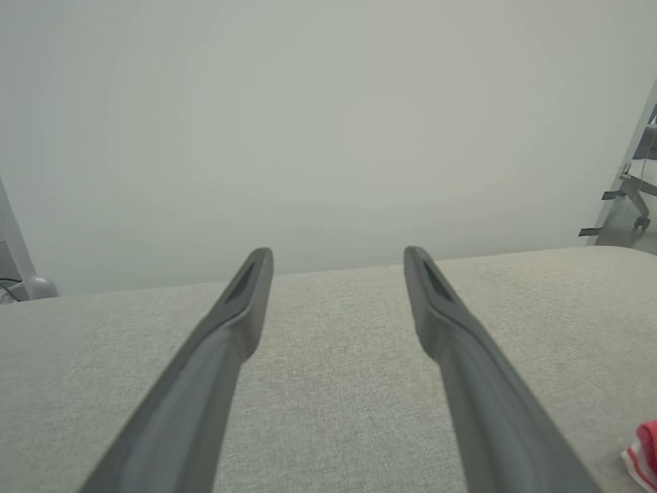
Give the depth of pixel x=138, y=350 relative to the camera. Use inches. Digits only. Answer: 11.4
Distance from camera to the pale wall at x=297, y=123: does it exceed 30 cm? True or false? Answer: True.
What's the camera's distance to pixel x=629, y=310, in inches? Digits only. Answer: 14.9
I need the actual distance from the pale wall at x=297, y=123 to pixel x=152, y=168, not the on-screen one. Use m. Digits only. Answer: 0.244
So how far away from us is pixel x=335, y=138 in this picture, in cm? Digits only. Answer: 56.0
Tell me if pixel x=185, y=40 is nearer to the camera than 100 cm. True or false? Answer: True.
